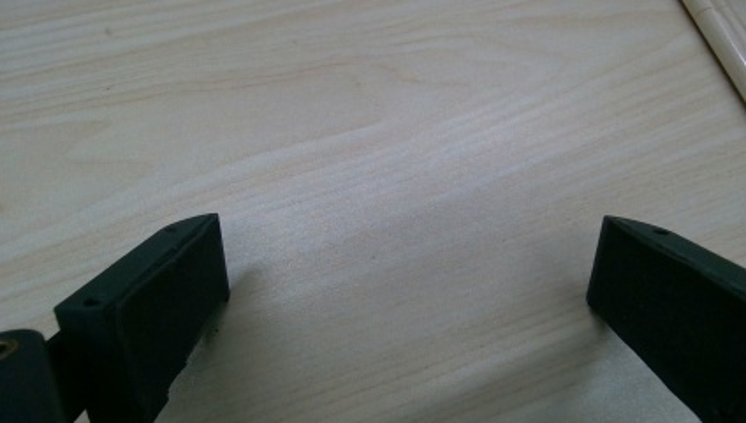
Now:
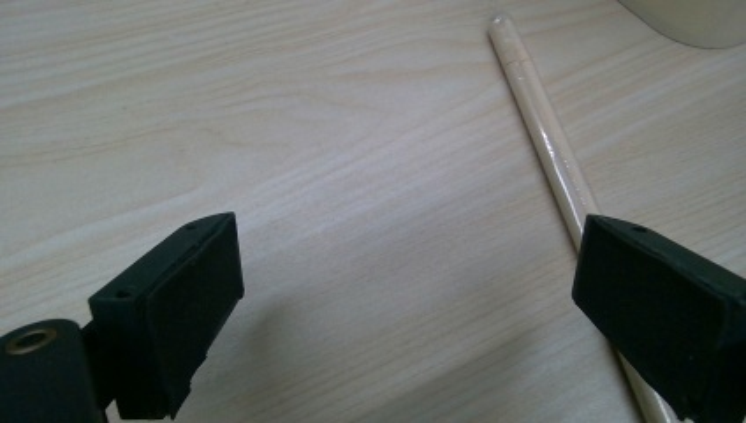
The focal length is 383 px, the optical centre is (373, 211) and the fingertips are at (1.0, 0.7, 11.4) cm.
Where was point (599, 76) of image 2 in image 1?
out of view
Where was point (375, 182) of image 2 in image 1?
[566, 126]
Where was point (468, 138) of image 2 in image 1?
[662, 87]
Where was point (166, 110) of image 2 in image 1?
[336, 45]
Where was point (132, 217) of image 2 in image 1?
[317, 146]
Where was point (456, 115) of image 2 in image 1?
[645, 63]
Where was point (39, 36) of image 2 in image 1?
out of view
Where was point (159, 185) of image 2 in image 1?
[340, 117]
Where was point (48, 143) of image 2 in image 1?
[225, 72]
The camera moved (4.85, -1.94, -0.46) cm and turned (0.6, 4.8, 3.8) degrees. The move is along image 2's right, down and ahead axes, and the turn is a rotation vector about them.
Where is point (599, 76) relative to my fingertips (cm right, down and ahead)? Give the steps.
Same point in image 1: out of view, so can't triangulate
Estimated depth ≈ 15.6 cm
Right of the camera = (x - centre x) × depth / focal length = (599 - 373) × 15.6 / 383 = 9.2 cm
Down from the camera = (y - centre y) × depth / focal length = (76 - 211) × 15.6 / 383 = -5.5 cm
Offset = (right, down, depth) - fingertips = (9.2, -5.5, 15.6) - (1.0, 0.7, 11.4) = (8.2, -6.2, 4.2) cm
Would closing now pinch that exact spot? no
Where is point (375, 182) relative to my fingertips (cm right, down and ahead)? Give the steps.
Same point in image 1: (566, 126)
Lens distortion: small
With the camera's turn undone = (566, 126) rotated by (-0.6, -4.8, -3.8) degrees = (521, 122)
Disparity in x = 521 - 375 = 146 px
Pixels from centre = 521 - 373 = 148 px
Depth = (focal length × move right - pixels from centre × move ahead) / disparity = (383 × 4.85 - 148 × (-0.46)) / 146 = (1857.55 - (-68.08)) / 146 = 1925.63 / 146 = 13.2 cm
Right of the camera = (x - centre x) × depth / focal length = (375 - 373) × 13.2 / 383 = 0.1 cm
Down from the camera = (y - centre y) × depth / focal length = (182 - 211) × 13.2 / 383 = -1.0 cm
Offset = (right, down, depth) - fingertips = (0.1, -1.0, 13.2) - (1.0, 0.7, 11.4) = (-0.9, -1.7, 1.8) cm
Would closing now pinch that exact spot? no
